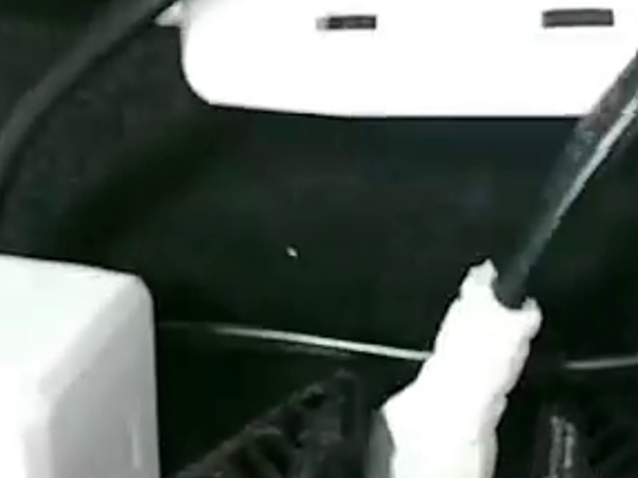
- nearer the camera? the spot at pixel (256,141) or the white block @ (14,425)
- The white block @ (14,425) sits closer.
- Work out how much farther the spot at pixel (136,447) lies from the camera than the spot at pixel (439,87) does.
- Just about 2.0 cm.
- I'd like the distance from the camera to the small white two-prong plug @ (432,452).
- 11.2 cm or so.
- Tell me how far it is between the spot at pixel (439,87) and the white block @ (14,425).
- Around 5.5 cm.
